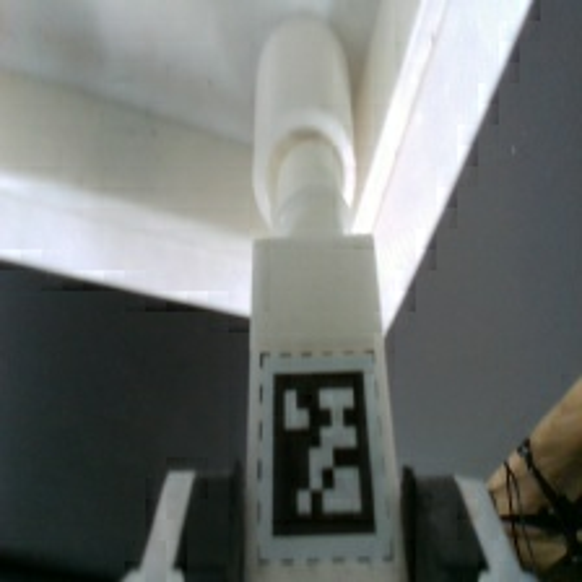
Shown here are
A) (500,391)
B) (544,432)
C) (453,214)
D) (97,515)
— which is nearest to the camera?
(453,214)

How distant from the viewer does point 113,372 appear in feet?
0.78

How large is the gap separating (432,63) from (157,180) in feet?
0.29

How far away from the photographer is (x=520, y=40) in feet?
0.47

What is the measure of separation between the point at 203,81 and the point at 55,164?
50 mm

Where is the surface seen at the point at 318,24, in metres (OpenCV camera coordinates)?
(0.007, -0.047, 0.130)

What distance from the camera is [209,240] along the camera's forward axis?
0.14 m

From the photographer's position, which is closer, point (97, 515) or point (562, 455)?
point (97, 515)

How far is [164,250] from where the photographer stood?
0.14m

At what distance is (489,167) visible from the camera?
168 millimetres

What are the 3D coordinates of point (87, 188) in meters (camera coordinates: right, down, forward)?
(-0.067, -0.018, 0.132)

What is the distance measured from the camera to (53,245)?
0.468 ft

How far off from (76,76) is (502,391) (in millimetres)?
241

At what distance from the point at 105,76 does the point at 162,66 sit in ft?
0.07

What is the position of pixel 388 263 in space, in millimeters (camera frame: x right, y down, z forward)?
(34, -5, 148)

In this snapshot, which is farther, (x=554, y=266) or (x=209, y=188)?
(x=554, y=266)

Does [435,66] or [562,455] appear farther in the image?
[562,455]

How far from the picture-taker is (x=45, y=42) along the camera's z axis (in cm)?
13.5

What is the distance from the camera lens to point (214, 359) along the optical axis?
233 mm

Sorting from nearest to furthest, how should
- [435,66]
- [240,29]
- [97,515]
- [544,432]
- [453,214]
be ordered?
[435,66]
[240,29]
[453,214]
[97,515]
[544,432]

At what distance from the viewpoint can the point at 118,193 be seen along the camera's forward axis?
0.13 m

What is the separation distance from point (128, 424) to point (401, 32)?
227 millimetres

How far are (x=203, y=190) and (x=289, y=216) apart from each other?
0.194 feet
